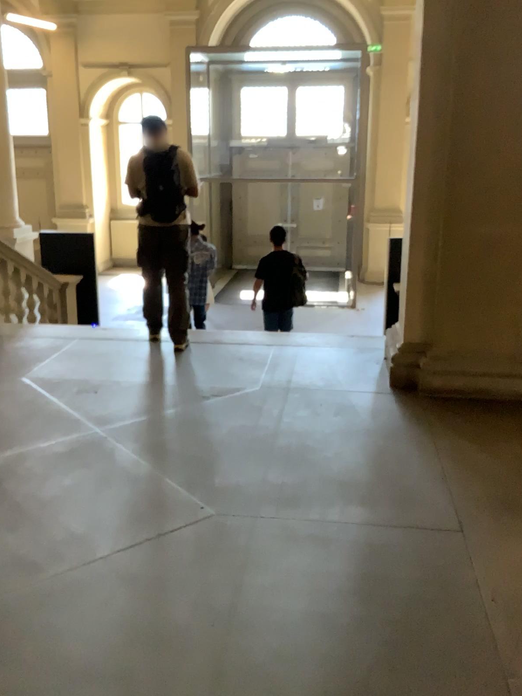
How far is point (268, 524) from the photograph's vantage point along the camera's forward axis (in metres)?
2.96

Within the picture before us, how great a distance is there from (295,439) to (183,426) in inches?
25.3

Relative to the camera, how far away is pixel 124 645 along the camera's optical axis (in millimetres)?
2242

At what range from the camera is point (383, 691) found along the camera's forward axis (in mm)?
2066

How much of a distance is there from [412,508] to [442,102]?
2.41m

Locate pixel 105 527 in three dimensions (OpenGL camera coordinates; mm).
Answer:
(-639, -735, -2913)

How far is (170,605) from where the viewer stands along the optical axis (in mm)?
2434

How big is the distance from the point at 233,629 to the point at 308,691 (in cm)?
35

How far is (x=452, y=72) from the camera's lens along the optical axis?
403cm

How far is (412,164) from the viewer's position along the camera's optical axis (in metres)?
4.33

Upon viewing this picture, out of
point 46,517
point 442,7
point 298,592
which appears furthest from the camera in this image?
point 442,7

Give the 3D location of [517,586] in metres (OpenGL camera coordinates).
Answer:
(0.91, -0.85, -2.55)

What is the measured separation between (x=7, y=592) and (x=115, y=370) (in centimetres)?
253

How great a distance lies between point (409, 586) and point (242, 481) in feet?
3.34

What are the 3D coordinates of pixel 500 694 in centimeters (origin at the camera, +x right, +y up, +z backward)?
(68, -98, -206)

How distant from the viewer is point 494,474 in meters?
3.38

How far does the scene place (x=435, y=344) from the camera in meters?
4.53

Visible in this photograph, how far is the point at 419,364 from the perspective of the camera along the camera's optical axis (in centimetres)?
454

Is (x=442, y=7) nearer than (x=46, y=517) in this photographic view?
No

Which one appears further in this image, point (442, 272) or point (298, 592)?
point (442, 272)

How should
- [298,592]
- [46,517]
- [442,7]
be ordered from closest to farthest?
[298,592]
[46,517]
[442,7]

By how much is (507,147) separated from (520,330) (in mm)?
1128
